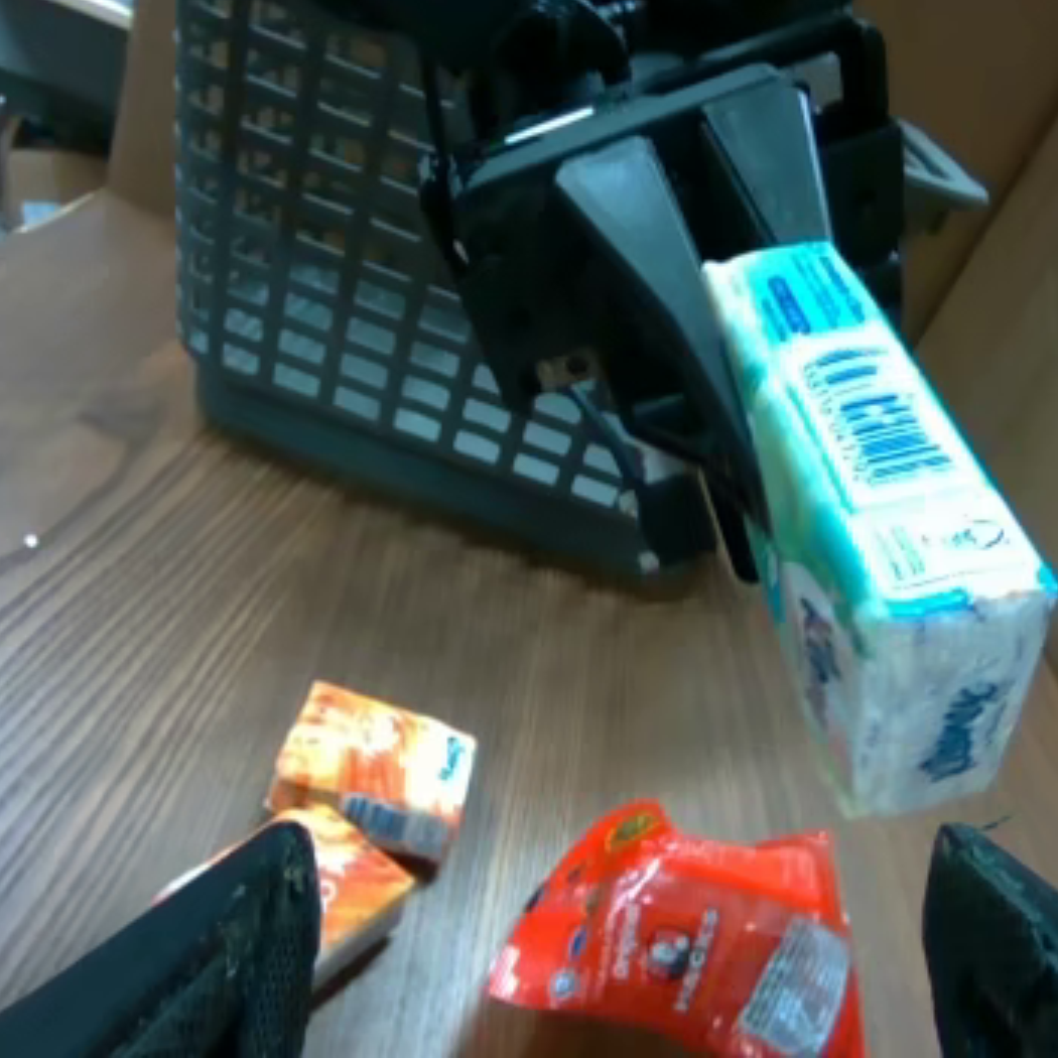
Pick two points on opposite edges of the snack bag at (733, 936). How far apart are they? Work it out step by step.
Physical span ≈ 11.9 cm
Endpoints: (531, 901), (849, 957)
Apparent span = √((849 - 531)² + (957 - 901)²) = 323 px
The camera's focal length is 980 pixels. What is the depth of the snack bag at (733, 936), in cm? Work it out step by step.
Distance from the camera = focal length · physical span / apparent span = 980 · 11.9 / 323 = 36.1 cm
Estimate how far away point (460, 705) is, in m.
0.463
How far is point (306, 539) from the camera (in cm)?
52.4
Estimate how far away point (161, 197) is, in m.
0.792
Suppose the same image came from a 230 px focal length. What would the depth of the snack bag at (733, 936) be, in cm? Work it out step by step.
Distance from the camera = focal length · physical span / apparent span = 230 · 11.9 / 323 = 8.5 cm
